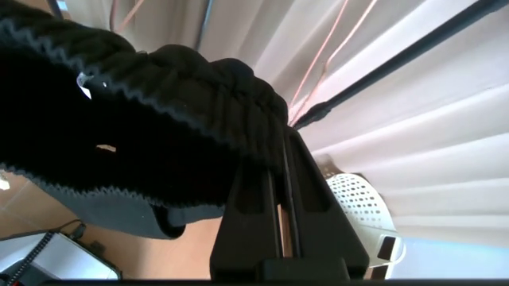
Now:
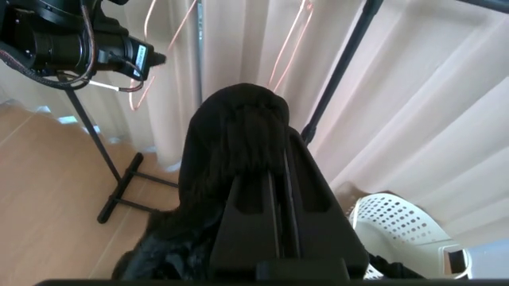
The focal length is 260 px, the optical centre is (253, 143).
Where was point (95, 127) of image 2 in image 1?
[60, 3]
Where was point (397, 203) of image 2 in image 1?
[362, 186]
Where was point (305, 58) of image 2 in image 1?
[345, 15]
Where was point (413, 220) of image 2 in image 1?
[369, 204]
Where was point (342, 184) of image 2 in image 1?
[322, 155]
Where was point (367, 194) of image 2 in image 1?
[341, 172]
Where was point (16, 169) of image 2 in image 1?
out of view
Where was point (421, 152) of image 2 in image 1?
[413, 157]
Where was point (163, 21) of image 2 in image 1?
out of view
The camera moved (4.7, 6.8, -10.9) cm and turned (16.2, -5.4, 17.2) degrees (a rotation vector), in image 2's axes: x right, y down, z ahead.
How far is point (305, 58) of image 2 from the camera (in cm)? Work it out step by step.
In image 1: (345, 15)
Lens distortion: small
Corrected for the turn = (345, 15) rotated by (-16.2, 5.4, -17.2) degrees = (333, 71)
Parallax in x = 333 - 305 = 28 px
Pixels from centre = 333 - 253 = 80 px
Depth = (focal length * move right - pixels from centre * move ahead) / parallax = (260 * 4.7 - 80 * (-10.9)) / 28 = (1222 - (-872)) / 28 = 2094 / 28 = 74.8 cm
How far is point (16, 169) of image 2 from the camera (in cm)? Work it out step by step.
In image 1: out of view, so can't triangulate
Depth by eye ~ 132.2 cm
